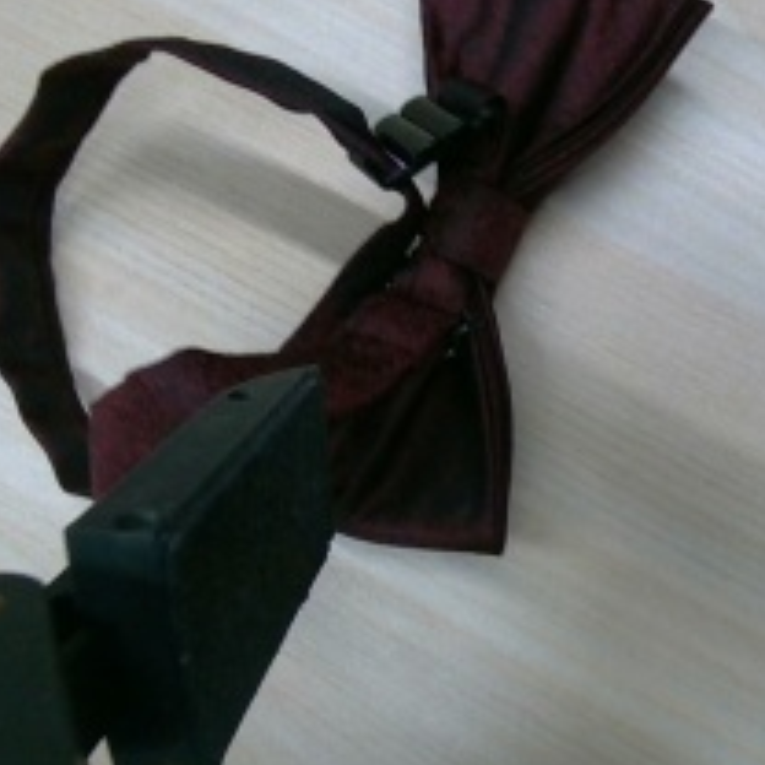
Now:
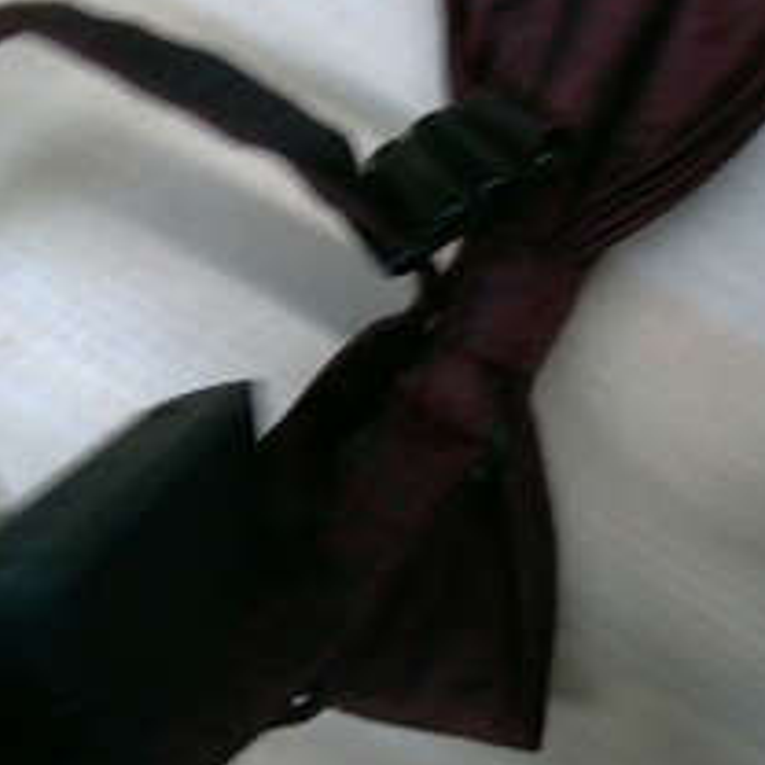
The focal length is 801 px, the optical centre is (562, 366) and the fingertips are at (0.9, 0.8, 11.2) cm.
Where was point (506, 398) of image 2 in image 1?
[473, 292]
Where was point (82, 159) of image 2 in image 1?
[168, 158]
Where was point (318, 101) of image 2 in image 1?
[340, 91]
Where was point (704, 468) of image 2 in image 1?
[625, 359]
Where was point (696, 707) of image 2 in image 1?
[627, 543]
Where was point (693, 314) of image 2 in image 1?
[609, 246]
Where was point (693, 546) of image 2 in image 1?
[619, 417]
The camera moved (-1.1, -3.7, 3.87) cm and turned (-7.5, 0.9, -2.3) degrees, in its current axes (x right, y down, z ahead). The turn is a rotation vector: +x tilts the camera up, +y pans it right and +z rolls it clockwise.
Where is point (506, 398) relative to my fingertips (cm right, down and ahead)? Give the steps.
Match in image 1: (473, 292)
Lens distortion: small
Corrected for the turn = (473, 292) rotated by (7.5, -0.9, 2.3) degrees = (463, 180)
Disparity in y = 180 - 398 = -218 px
Pixels from centre = 180 - 366 = -186 px
Depth = (focal length * move down - pixels from centre * move ahead) / disparity = (801 * (-3.7) - (-186) * 3.87) / (-218) = (-2963.7 - (-719.82)) / (-218) = -2243.88 / (-218) = 10.3 cm
Right of the camera = (x - centre x) * depth / focal length = (506 - 562) * 10.3 / 801 = -0.7 cm
Down from the camera = (y - centre y) * depth / focal length = (398 - 366) * 10.3 / 801 = 0.4 cm
Offset = (right, down, depth) - fingertips = (-0.7, 0.4, 10.3) - (0.9, 0.8, 11.2) = (-1.6, -0.4, -0.9) cm
Would closing now pinch that exact spot? yes
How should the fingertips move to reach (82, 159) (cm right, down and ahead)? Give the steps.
Match in image 1: (168, 158)
Lens distortion: small
Corrected for the turn = (168, 158) rotated by (7.5, -0.9, 2.3) degrees = (145, 22)
Disparity in y = 22 - 159 = -137 px
Pixels from centre = 22 - 366 = -344 px
Depth = (focal length * move down - pixels from centre * move ahead) / disparity = (801 * (-3.7) - (-344) * 3.87) / (-137) = (-2963.7 - (-1331.28)) / (-137) = -1632.42 / (-137) = 11.9 cm
Right of the camera = (x - centre x) * depth / focal length = (82 - 562) * 11.9 / 801 = -7.1 cm
Down from the camera = (y - centre y) * depth / focal length = (159 - 366) * 11.9 / 801 = -3.1 cm
Offset = (right, down, depth) - fingertips = (-7.1, -3.1, 11.9) - (0.9, 0.8, 11.2) = (-8.0, -3.9, 0.7) cm
Would closing now pinch that exact spot? no
